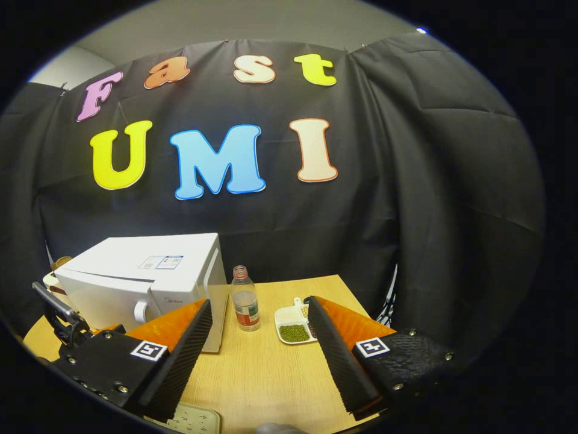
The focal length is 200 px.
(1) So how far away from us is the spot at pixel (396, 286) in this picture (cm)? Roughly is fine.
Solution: 69 cm.
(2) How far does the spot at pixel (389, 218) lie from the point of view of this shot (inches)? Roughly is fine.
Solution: Somewhere near 28 in.
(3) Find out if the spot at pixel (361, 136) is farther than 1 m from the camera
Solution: No.
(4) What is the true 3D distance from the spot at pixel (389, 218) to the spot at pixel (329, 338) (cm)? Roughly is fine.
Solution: Roughly 73 cm.
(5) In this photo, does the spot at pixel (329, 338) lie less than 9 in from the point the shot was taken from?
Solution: Yes.
